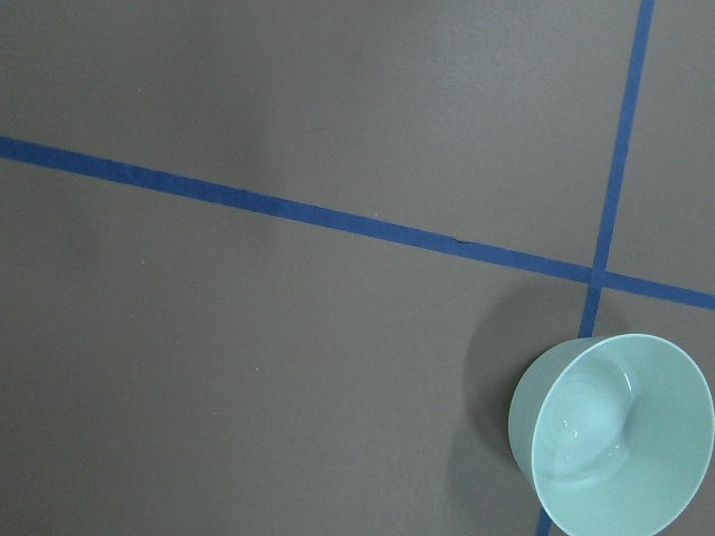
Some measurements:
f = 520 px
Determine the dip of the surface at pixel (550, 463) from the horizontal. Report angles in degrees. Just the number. 11
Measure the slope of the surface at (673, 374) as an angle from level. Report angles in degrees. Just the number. 67
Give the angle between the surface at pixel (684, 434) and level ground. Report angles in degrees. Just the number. 61
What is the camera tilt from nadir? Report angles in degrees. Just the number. 14
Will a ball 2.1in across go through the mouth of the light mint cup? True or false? true
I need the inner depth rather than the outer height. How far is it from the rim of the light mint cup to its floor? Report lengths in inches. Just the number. 1.6
